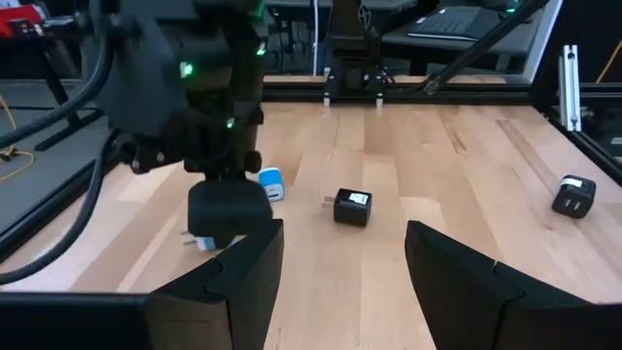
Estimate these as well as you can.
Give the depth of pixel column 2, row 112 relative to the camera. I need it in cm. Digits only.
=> 283.9
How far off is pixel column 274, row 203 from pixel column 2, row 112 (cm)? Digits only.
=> 375.4
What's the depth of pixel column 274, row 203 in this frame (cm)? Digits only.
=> 40.3
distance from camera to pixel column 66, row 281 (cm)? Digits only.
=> 31.5
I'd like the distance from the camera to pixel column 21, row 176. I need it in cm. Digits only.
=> 199.2
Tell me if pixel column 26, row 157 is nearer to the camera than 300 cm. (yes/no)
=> Yes.
